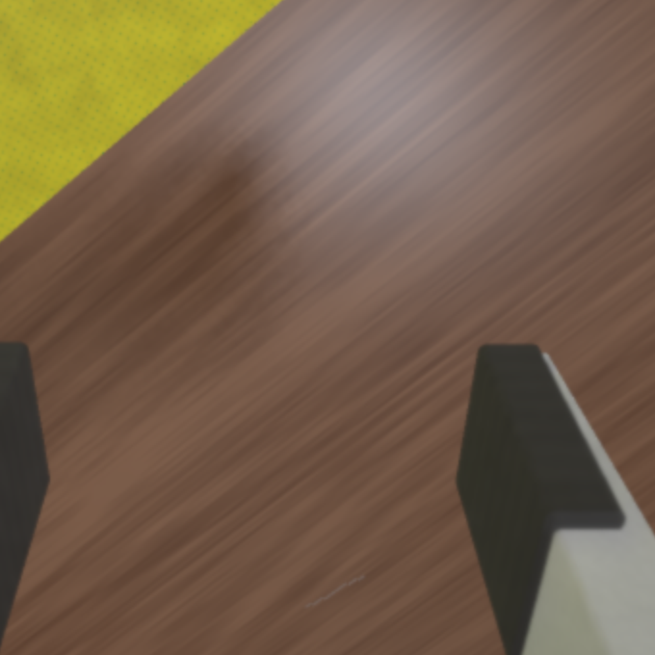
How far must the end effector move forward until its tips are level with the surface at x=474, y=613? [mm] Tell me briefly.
That'd be 67 millimetres.
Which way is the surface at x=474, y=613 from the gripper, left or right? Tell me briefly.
Hmm, right.
